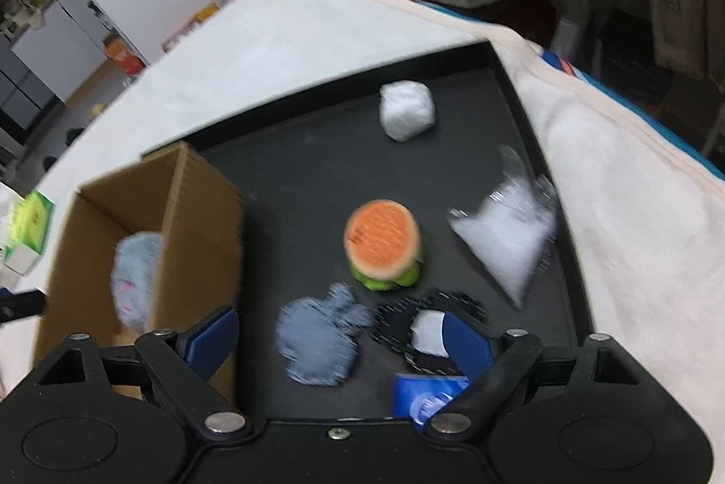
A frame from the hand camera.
Vertical direction in the photo, the burger plush to the white wad: up.
In this shot, the vertical image direction of the burger plush with respect to the tray at (308, 168) is down.
